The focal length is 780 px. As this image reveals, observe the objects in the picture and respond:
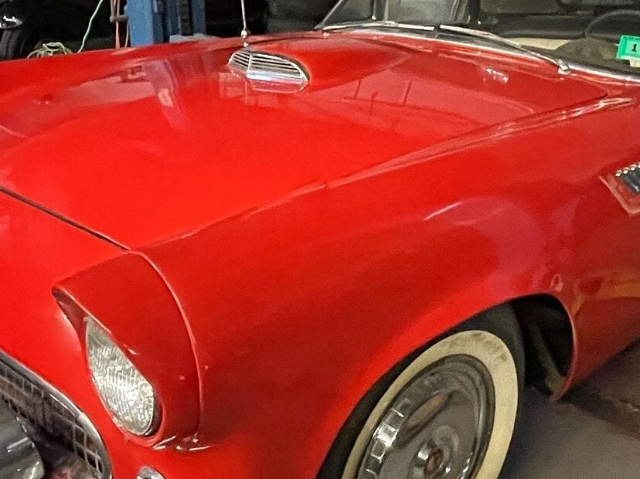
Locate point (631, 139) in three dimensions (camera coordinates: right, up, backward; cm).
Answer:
(78, 25, -193)

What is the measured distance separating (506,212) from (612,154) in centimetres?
45

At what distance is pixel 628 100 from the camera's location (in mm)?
2074

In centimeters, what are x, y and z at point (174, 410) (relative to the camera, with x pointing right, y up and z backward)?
(-20, -24, -110)

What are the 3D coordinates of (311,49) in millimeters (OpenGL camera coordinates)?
(-27, 596, -2447)

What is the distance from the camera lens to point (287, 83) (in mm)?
2189

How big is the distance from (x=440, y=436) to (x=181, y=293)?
31.9 inches

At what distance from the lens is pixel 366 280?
4.36ft

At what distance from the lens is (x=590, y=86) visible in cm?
219

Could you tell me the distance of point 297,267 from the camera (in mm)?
1259

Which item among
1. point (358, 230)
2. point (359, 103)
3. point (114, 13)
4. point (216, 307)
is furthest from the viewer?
point (114, 13)

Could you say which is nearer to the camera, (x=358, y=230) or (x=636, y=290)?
(x=358, y=230)

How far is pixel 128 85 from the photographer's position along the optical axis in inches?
88.0

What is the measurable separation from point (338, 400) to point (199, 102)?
3.33ft

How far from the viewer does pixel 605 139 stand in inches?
73.8

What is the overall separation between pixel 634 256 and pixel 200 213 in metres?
1.14

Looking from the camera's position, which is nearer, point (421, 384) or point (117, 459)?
point (117, 459)

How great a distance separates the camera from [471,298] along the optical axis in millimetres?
1511

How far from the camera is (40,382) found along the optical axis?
1.35 metres

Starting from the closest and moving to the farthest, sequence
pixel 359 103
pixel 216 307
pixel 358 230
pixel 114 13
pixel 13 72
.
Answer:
pixel 216 307
pixel 358 230
pixel 359 103
pixel 13 72
pixel 114 13

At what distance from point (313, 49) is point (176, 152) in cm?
90

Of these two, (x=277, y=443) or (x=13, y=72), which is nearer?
(x=277, y=443)

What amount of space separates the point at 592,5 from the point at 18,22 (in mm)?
4567
